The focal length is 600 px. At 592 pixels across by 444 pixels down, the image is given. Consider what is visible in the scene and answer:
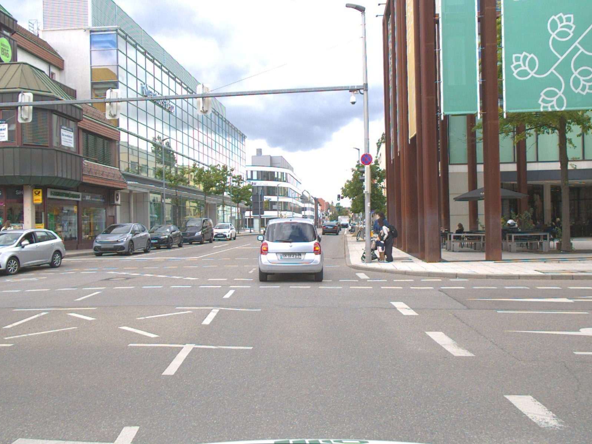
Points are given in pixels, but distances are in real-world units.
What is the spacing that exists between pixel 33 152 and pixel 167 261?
1029 centimetres

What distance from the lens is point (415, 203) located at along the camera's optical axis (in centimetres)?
2561

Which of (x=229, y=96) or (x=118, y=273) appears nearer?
(x=118, y=273)

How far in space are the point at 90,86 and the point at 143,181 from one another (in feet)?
31.1

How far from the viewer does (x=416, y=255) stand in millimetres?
22761

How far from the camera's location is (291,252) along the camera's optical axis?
47.1 feet

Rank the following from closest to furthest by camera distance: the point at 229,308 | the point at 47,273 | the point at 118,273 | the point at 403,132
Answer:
the point at 229,308, the point at 118,273, the point at 47,273, the point at 403,132

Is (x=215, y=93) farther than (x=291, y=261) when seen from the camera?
Yes

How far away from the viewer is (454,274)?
52.5ft

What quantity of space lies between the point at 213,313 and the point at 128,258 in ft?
58.8

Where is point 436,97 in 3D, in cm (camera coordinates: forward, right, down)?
(1968, 460, -392)

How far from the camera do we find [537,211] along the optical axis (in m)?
40.0

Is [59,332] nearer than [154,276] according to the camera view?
Yes

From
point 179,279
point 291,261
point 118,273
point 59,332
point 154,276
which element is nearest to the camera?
point 59,332

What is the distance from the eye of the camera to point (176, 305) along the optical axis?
10951mm

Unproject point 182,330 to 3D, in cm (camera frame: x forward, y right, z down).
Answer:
(836, -159, 145)

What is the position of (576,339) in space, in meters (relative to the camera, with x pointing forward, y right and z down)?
(7.73, 3.60, 1.44)

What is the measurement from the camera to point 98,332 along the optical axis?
8.34 meters

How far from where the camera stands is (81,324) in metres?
8.97

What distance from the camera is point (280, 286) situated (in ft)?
45.7

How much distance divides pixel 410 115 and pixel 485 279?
11838 millimetres

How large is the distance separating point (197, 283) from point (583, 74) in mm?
14049

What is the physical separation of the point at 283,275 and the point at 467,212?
23939 millimetres
